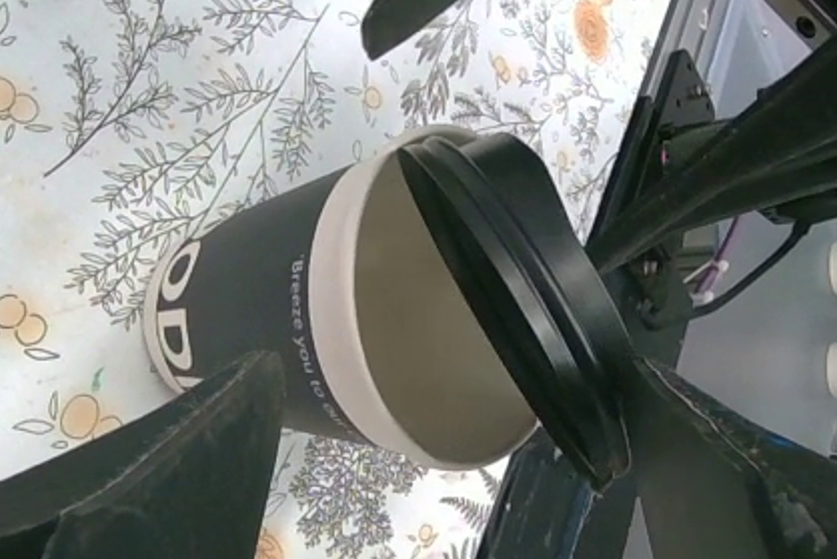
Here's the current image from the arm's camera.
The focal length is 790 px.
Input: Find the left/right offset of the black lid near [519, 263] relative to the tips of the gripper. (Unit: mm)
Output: 12 mm to the right.
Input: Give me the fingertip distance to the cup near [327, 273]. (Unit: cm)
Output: 3.9 cm.
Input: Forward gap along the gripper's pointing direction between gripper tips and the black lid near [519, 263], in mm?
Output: 11 mm.
